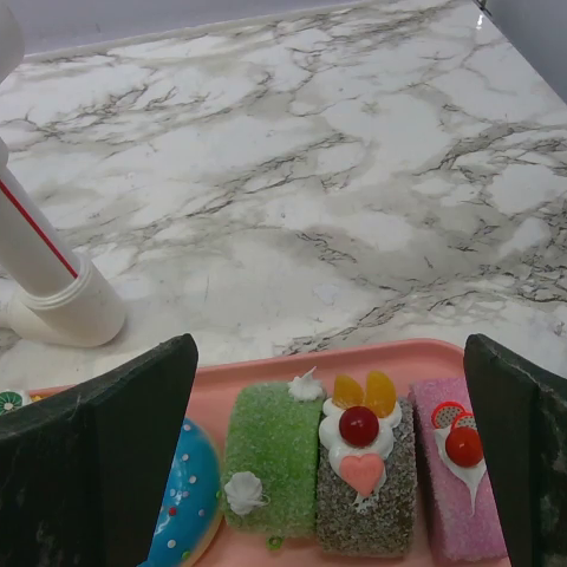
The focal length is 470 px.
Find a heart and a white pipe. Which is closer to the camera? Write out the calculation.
Heart: pixel (363, 480), depth ~ 15.2 cm
White pipe: pixel (36, 260), depth ~ 18.4 cm
Comparison: 15.2 < 18.4
Answer: heart
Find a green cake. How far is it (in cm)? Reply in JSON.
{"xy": [272, 443], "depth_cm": 16.4}
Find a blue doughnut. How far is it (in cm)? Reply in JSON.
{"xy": [188, 507], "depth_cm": 17.1}
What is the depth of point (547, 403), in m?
0.090
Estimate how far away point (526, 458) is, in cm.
9.9
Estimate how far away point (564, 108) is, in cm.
34.6
